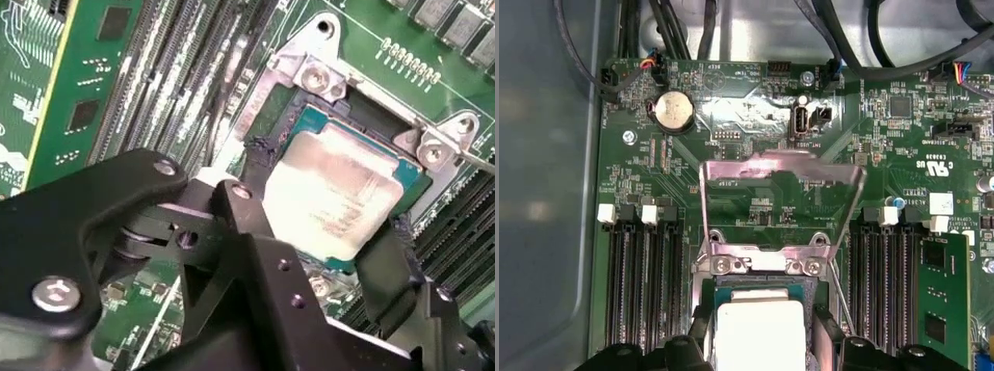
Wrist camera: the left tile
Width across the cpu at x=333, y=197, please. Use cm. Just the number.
4.0

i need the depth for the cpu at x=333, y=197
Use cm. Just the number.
13.8

